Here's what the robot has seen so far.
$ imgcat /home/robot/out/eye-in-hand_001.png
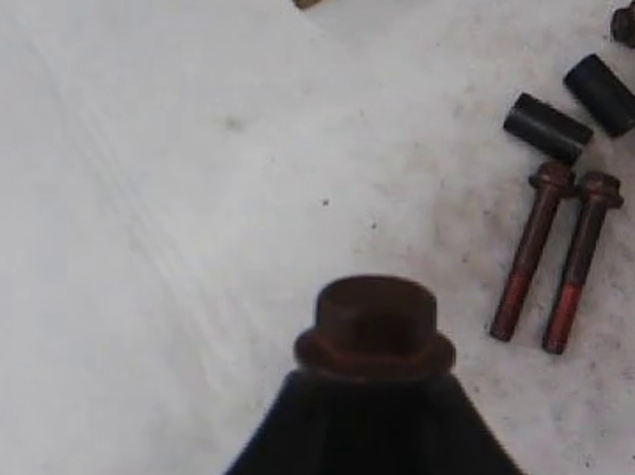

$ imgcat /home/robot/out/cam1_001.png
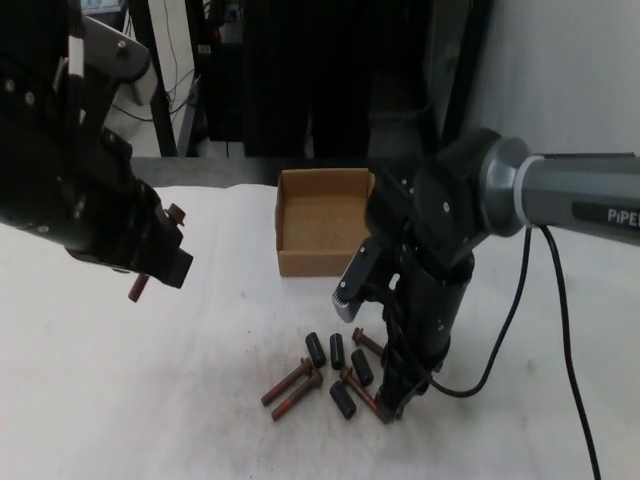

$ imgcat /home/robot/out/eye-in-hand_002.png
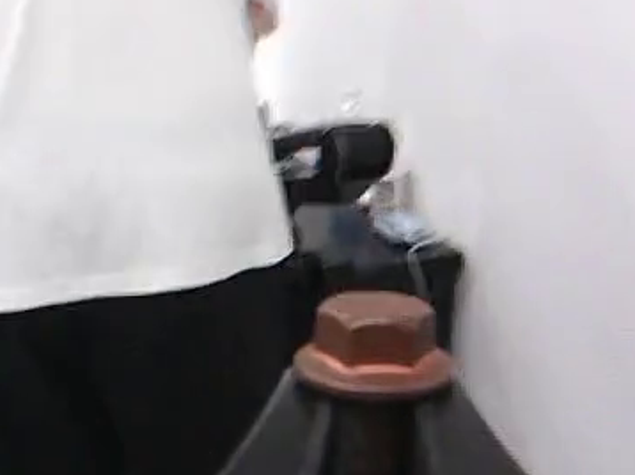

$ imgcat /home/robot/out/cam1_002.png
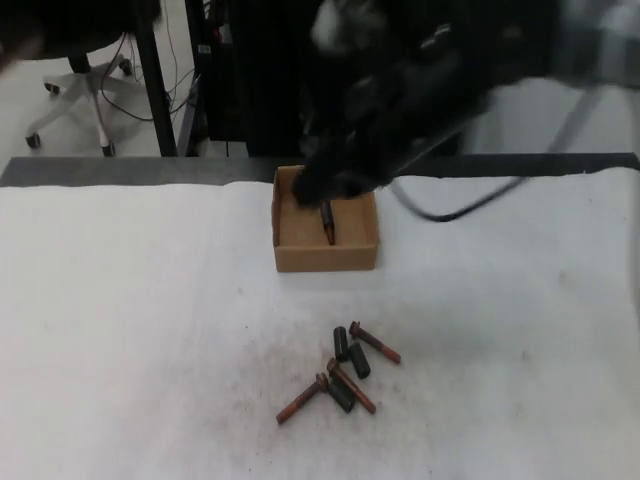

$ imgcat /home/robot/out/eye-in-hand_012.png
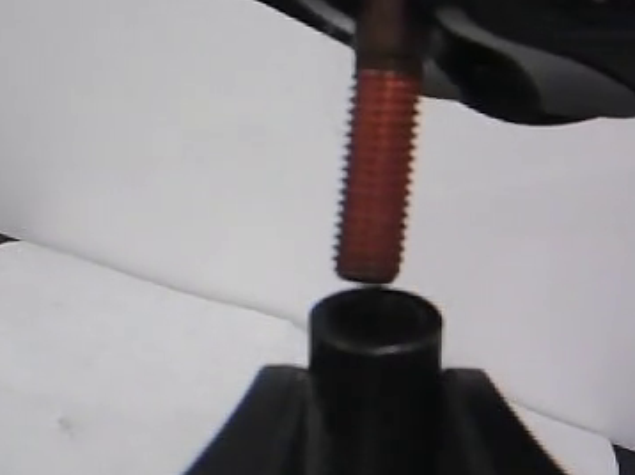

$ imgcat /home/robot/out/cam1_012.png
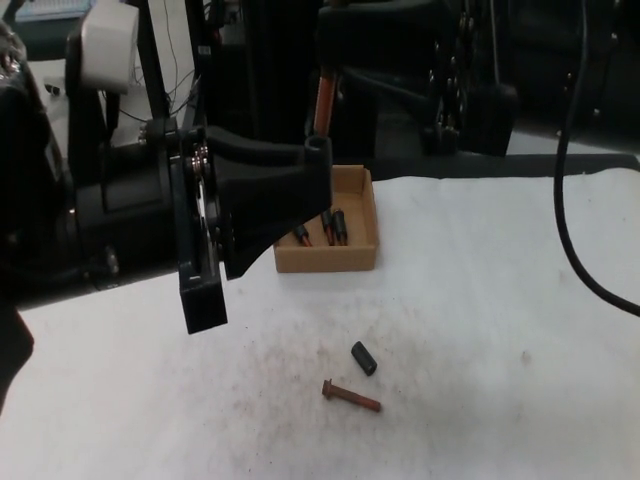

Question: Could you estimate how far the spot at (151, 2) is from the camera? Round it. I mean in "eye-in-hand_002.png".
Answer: 35 inches or so.

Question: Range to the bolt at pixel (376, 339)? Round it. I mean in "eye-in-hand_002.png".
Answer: That's 4 inches.

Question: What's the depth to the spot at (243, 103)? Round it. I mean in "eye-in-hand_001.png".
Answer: 15 inches from the camera.

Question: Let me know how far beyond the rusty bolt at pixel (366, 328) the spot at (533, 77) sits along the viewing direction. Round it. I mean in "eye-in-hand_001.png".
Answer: 11 inches farther.

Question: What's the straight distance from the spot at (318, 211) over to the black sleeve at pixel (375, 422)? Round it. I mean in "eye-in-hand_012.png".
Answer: approx 23 inches

